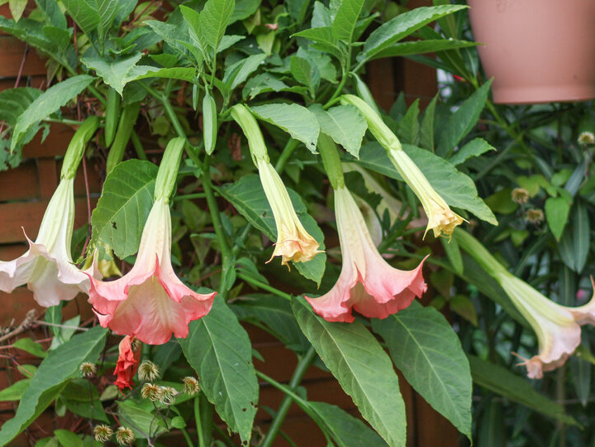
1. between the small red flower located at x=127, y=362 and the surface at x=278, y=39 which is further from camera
The surface at x=278, y=39.
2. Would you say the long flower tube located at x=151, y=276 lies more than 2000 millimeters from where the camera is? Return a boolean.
False
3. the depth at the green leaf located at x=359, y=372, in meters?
1.186 meters.
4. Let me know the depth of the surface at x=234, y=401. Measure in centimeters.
115.7 centimeters.
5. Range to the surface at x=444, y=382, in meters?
1.233 meters.
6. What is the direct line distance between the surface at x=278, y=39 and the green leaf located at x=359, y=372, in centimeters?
54.3 centimeters.
